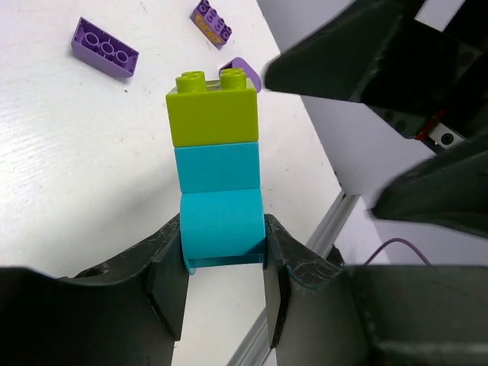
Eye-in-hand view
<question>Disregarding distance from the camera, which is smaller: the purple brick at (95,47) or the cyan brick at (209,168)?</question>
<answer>cyan brick</answer>
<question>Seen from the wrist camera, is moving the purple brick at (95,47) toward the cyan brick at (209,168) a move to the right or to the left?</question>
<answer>right</answer>
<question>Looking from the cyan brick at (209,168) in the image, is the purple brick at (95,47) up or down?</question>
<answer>up</answer>
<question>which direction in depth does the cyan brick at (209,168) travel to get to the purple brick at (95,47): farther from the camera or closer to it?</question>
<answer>farther</answer>
